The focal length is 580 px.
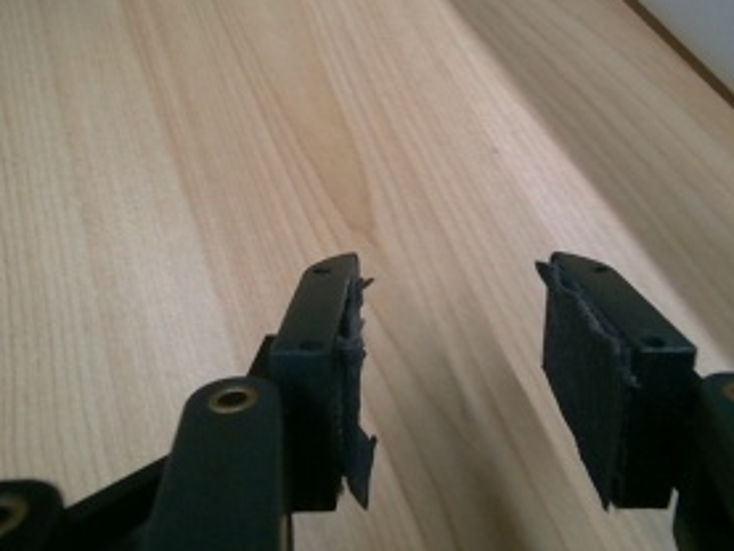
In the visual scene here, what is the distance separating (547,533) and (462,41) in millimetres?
130

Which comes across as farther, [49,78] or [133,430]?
[49,78]

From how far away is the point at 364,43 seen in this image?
0.554 feet

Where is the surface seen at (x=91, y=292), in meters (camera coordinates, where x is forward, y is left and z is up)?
(0.143, 0.066, -0.004)

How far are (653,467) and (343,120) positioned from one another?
4.63 inches

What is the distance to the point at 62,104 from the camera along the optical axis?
6.82 inches

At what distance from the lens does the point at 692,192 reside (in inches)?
5.24

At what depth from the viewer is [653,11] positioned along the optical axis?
0.152 m

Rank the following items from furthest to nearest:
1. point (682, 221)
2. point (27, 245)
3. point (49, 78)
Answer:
point (49, 78) > point (27, 245) > point (682, 221)

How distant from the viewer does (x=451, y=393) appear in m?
0.120

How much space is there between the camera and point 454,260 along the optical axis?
5.27 inches

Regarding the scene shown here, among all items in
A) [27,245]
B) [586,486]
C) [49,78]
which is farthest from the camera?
[49,78]

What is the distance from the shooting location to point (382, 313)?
0.130m

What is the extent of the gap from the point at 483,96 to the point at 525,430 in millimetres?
89

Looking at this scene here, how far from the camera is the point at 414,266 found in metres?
0.134

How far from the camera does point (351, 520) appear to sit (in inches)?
4.43

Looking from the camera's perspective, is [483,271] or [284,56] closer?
[483,271]

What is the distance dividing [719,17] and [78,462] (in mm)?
177

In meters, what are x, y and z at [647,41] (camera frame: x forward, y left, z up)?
(0.155, -0.079, 0.066)

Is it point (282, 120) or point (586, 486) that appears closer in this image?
point (586, 486)

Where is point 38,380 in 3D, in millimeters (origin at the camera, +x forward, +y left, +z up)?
(135, 74, -23)

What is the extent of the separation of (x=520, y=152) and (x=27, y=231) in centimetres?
12.9
